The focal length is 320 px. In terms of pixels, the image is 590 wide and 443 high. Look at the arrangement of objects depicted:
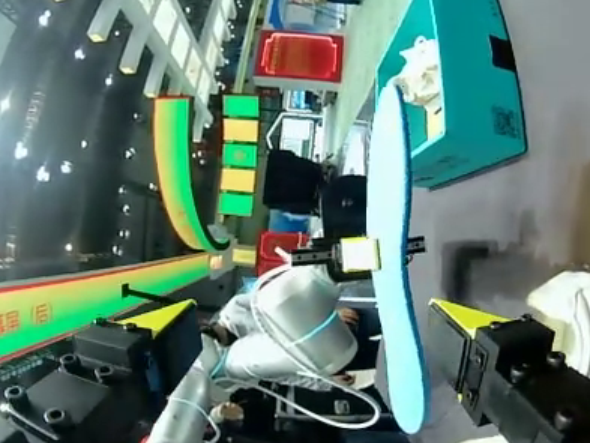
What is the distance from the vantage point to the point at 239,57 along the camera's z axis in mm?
8216

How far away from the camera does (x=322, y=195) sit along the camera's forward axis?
1.125 ft

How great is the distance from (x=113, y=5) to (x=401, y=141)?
7352mm

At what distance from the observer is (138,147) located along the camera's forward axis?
7.145 m

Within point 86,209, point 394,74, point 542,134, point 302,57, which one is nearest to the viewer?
point 542,134

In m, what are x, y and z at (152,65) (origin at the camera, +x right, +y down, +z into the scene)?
(-3.741, -3.903, 6.878)

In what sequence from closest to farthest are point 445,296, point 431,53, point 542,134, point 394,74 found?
point 542,134 → point 431,53 → point 445,296 → point 394,74

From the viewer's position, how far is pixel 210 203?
28.548 ft

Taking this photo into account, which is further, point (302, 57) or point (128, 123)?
point (302, 57)

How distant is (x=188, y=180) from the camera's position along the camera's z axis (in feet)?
24.241

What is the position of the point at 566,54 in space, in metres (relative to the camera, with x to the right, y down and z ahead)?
(0.331, -0.195, 0.240)

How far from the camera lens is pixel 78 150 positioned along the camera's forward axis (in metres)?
5.377

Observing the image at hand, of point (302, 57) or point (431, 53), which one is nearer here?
point (431, 53)

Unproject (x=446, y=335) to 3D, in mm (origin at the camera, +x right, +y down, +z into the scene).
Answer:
(53, 42, 99)

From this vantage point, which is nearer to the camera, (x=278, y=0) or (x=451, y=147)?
(x=451, y=147)

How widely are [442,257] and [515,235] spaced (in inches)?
9.78

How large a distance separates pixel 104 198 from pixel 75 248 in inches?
52.67

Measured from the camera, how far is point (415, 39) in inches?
21.72

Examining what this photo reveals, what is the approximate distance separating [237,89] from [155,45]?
2698 mm

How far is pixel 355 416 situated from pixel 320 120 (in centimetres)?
724.8

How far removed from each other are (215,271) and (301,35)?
6.900 metres

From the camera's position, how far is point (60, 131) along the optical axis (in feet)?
15.718

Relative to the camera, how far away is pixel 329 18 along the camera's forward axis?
6907 mm
